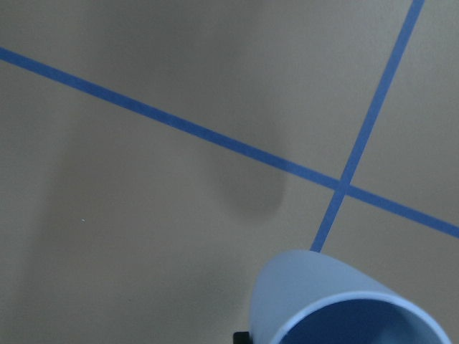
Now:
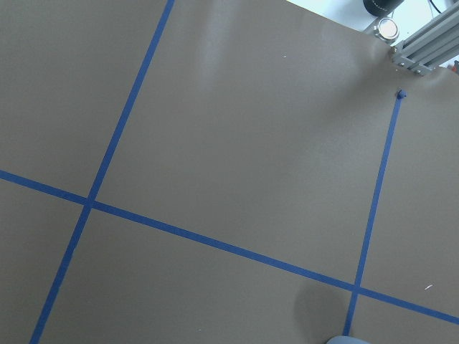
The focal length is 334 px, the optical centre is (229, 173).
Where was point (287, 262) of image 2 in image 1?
[227, 135]
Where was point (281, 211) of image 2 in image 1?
[223, 48]
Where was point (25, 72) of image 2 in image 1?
out of view
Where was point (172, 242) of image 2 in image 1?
[40, 88]
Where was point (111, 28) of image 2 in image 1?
out of view
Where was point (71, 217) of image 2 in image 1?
out of view
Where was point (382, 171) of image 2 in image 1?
out of view
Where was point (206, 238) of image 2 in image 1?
[94, 85]
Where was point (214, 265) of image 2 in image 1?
[107, 129]
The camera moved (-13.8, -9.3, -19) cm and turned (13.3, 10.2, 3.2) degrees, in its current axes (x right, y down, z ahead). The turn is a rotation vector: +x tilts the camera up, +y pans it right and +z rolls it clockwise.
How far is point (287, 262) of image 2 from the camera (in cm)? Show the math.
Same point in image 1: (227, 135)
Lens distortion: small
Corrected for the turn = (227, 135) rotated by (-13.3, -10.2, -3.2) degrees = (167, 215)
Disparity in x = 167 − 287 = -120 px
Pixels from centre = 167 − 229 = -62 px
Depth = (focal length × move right − pixels from centre × move ahead) ÷ disparity = (334 × (-13.8) − (-62) × (-19)) ÷ (-120) = (-4609.2 − 1178) ÷ (-120) = -5787.2 ÷ (-120) = 48.2 cm
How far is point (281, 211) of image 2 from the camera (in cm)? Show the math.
Same point in image 1: (223, 48)
Lens distortion: small
Corrected for the turn = (223, 48) rotated by (-13.3, -10.2, -3.2) degrees = (160, 131)
Disparity in x = 160 − 281 = -121 px
Pixels from centre = 160 − 229 = -69 px
Depth = (focal length × move right − pixels from centre × move ahead) ÷ disparity = (334 × (-13.8) − (-69) × (-19)) ÷ (-121) = (-4609.2 − 1311) ÷ (-121) = -5920.2 ÷ (-121) = 48.9 cm
